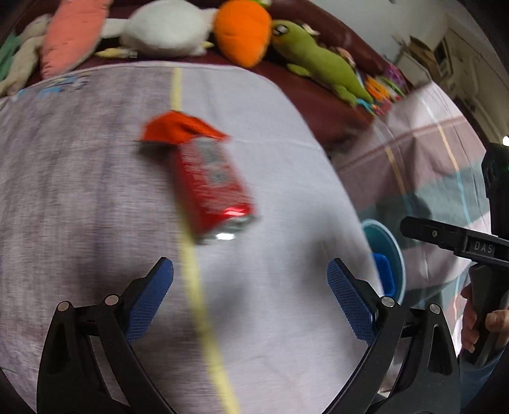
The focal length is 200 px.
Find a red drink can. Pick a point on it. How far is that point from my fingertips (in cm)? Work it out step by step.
Where the fingertips would meet: pixel (249, 258), depth ≈ 13.1 cm
Red drink can: pixel (214, 200), depth ≈ 15.2 cm
Ahead = object depth − fingertip depth = 15.2 − 13.1 = 2.1 cm
Right of the fingertips ≈ -2.7 cm
Down from the fingertips ≈ -4.0 cm
Total distance = √(ahead² + right² + down²) = √(2.1² + (-2.7)² + (-4.0)²) = 5.3 cm
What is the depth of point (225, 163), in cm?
17.2
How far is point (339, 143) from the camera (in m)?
0.644
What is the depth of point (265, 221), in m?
0.218
